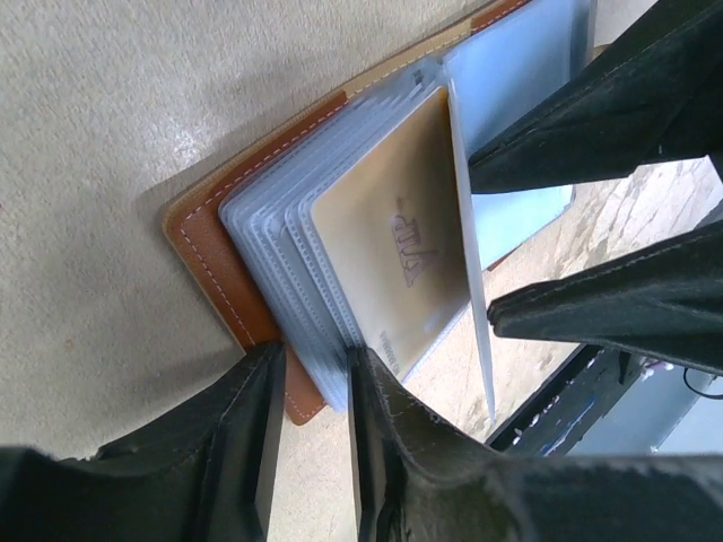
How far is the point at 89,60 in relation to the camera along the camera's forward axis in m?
0.088

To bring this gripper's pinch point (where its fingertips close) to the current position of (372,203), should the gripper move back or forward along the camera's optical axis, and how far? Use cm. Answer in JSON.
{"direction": "back", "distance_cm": 2.1}

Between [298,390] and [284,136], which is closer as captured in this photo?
[284,136]

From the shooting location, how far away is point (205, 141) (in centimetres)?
10.9

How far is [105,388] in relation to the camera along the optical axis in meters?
0.120

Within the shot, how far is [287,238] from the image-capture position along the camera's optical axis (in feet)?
0.373

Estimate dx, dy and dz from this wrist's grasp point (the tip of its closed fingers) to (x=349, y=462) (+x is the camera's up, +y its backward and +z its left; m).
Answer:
(-0.060, -0.069, -0.009)

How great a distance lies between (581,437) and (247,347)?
42.1 centimetres

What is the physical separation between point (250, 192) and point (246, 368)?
4.2 cm

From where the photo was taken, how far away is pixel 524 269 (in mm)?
243

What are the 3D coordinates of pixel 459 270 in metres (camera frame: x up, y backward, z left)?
(0.000, -0.170, -0.034)

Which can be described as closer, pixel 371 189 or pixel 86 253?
pixel 86 253

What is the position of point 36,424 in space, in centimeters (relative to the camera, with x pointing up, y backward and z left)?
(-3.7, -11.2, 7.8)

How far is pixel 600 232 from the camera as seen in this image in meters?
0.285

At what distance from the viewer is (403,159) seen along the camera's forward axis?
129mm

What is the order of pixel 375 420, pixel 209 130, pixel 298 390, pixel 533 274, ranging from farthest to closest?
pixel 533 274
pixel 298 390
pixel 209 130
pixel 375 420

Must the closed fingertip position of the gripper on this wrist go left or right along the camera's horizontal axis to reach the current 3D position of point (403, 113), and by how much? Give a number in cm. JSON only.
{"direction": "right", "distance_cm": 2.5}

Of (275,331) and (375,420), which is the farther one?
(275,331)

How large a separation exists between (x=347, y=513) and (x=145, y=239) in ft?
0.611

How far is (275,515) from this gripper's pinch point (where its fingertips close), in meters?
0.093

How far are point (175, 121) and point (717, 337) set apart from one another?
0.460 feet

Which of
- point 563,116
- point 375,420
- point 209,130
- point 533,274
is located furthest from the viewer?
point 533,274

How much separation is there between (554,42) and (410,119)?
0.070m

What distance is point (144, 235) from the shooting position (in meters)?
0.109

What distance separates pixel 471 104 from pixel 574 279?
0.197ft

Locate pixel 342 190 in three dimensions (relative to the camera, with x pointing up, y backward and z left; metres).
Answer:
(0.019, -0.117, 0.005)

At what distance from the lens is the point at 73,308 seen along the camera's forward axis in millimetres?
106
